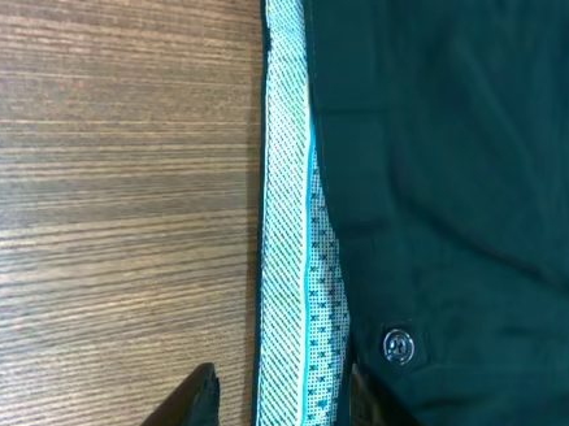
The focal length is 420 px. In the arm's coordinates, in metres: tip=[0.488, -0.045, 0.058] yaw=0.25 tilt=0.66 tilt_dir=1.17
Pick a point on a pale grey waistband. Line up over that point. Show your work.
Pale grey waistband: at (294, 247)
Where the gripper would land: (206, 332)
Error right in the image ≈ 0.034 m
Error up in the image ≈ 0.032 m
Image right, in the arm's axes = (cos(yaw), sin(yaw)) = (cos(0.25), sin(0.25)) = (0.969, 0.247)
Image up, in the arm's axes = (-sin(yaw), cos(yaw)) = (-0.247, 0.969)
Move = error right × image right + error up × image up = 0.034 × (0.969, 0.247) + 0.032 × (-0.247, 0.969) = (0.025, 0.039) m
New position = tip + move = (0.488, -0.045) + (0.025, 0.039) = (0.513, -0.006) m
Distance to move = √(0.025² + 0.039²) = 0.046 m
Lined up before moving (within 0.02 m)? 0.046 ≥ 0.02, so no
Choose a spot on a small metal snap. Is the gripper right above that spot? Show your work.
Small metal snap: at (399, 344)
Where the gripper would land: (206, 332)
Error right in the image ≈ 0.083 m
Error up in the image ≈ -0.010 m
Image right, in the arm's axes = (cos(yaw), sin(yaw)) = (cos(0.25), sin(0.25)) = (0.969, 0.247)
Image up, in the arm's axes = (-sin(yaw), cos(yaw)) = (-0.247, 0.969)
Move = error right × image right + error up × image up = 0.083 × (0.969, 0.247) + (-0.010) × (-0.247, 0.969) = (0.083, 0.011) m
New position = tip + move = (0.488, -0.045) + (0.083, 0.011) = (0.571, -0.034) m
Distance to move = √(0.083² + 0.011²) = 0.084 m
Lined up (within 0.02 m)? 0.084 ≥ 0.02, so no
